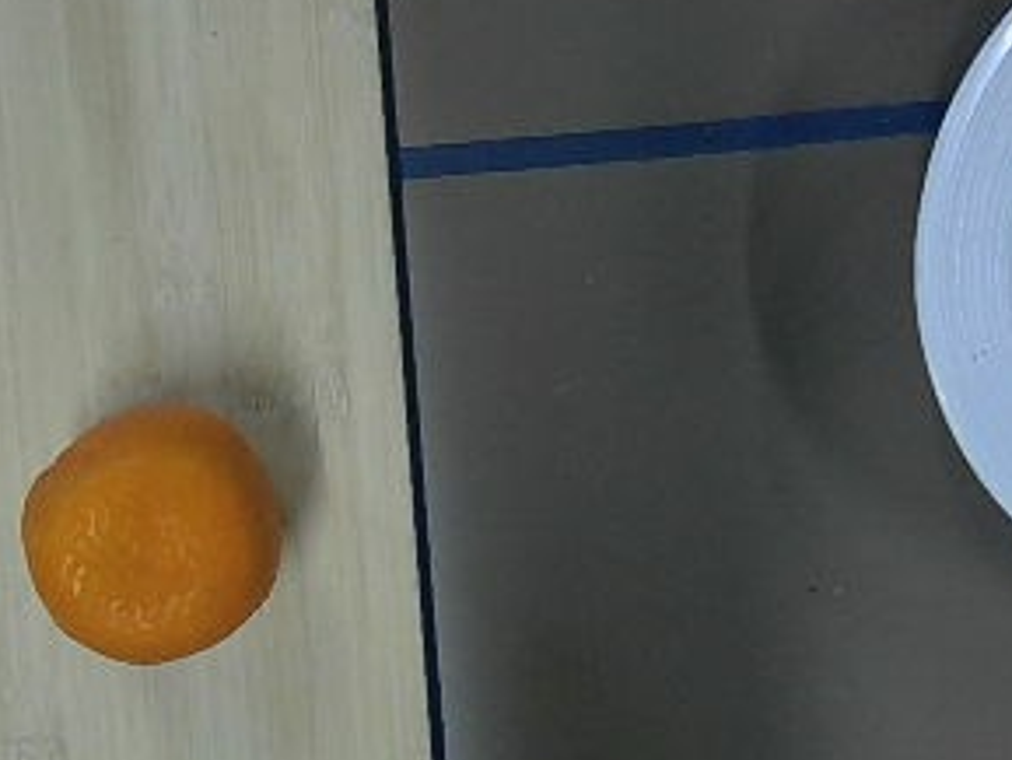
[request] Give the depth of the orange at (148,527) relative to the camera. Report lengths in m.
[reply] about 0.437m
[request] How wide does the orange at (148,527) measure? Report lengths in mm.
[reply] about 70mm
